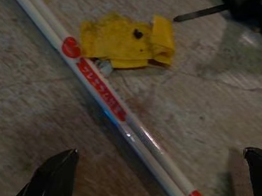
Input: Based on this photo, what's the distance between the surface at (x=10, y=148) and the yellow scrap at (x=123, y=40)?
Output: Roughly 65 mm.
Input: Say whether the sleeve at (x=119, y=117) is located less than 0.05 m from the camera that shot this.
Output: No.
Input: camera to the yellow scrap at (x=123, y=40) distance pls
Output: About 126 mm.
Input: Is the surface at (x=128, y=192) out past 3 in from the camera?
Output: Yes.
